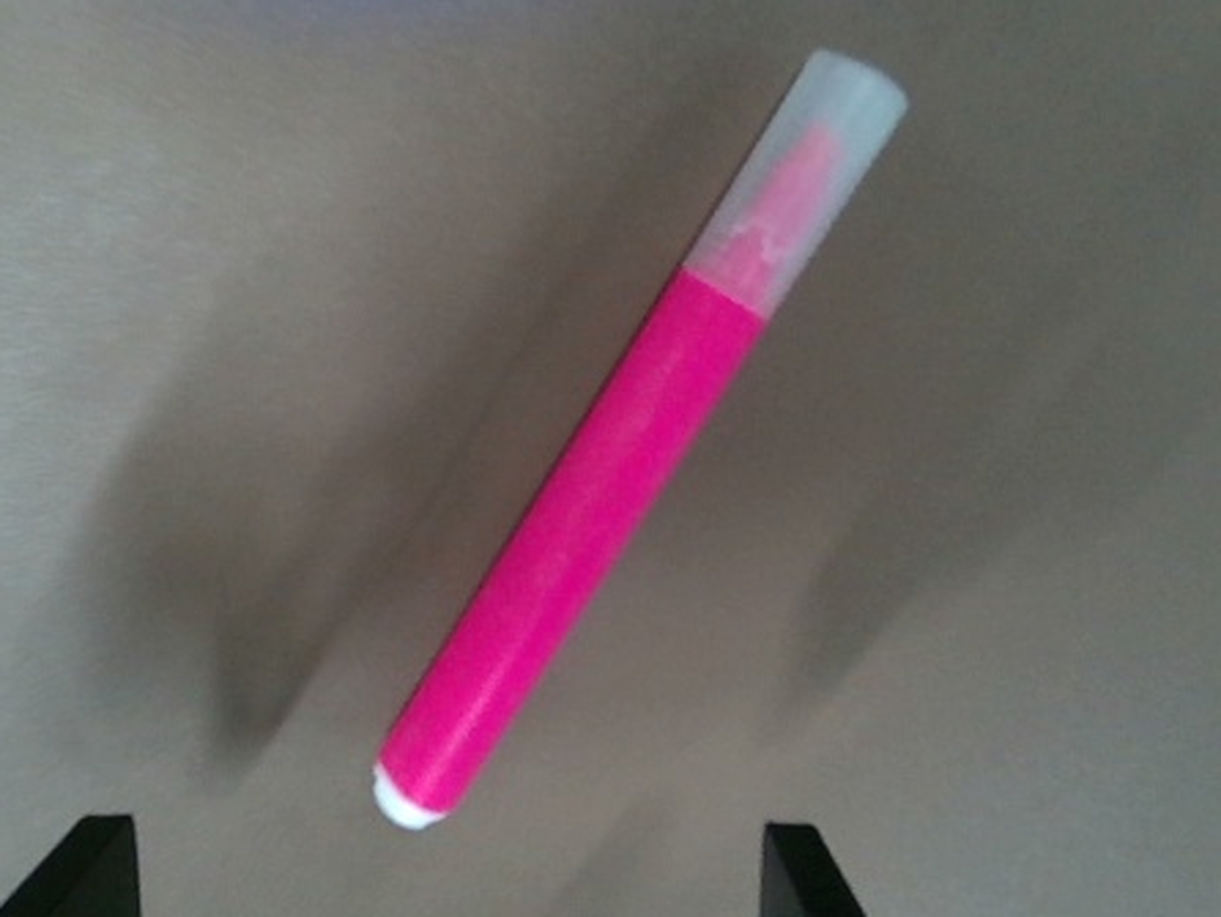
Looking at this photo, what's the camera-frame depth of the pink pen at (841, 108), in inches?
5.8 in.
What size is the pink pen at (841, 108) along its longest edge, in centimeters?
13.4 cm.
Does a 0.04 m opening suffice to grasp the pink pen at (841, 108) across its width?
Yes.
